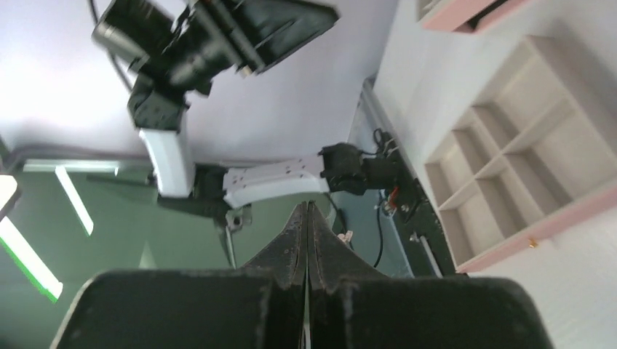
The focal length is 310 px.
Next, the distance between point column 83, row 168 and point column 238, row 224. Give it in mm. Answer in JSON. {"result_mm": 472}
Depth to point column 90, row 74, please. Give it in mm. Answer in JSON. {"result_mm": 724}
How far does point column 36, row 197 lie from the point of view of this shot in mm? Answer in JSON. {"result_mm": 1042}
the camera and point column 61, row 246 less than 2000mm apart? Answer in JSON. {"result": true}
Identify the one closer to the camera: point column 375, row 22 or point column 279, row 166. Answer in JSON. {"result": "point column 279, row 166"}
